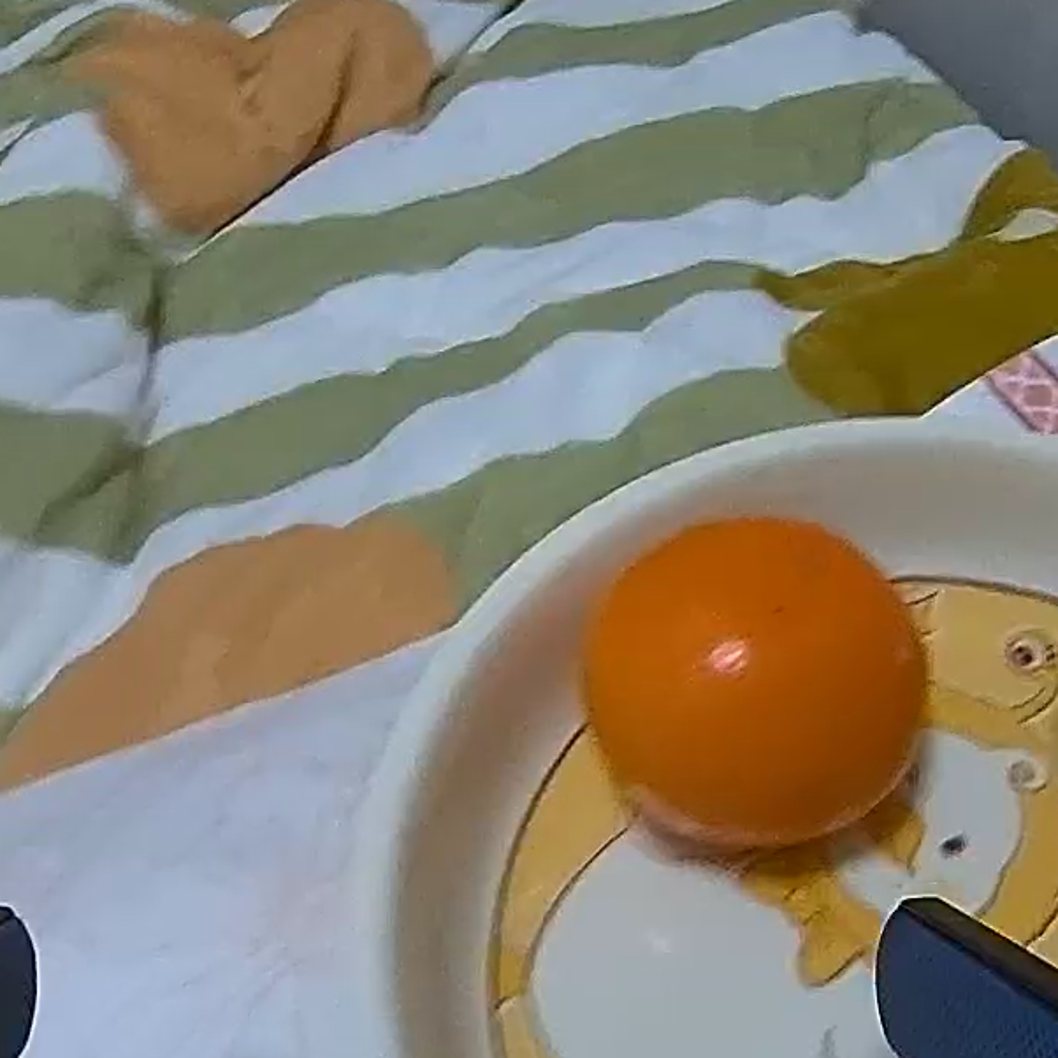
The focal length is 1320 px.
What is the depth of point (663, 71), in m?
0.719
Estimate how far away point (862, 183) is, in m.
0.646
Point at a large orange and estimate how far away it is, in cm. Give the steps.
Pixel: (756, 673)
Opposite edges: (583, 701), (924, 663)
Size in the image = sqrt((924 - 583)^2 + (701 - 663)^2) = 343 px
Physical size: about 5.6 cm
Distance from the camera = focal length * physical size / size in the image = 1320 * 5.6 / 343 = 21.6 cm
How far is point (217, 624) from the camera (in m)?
0.464
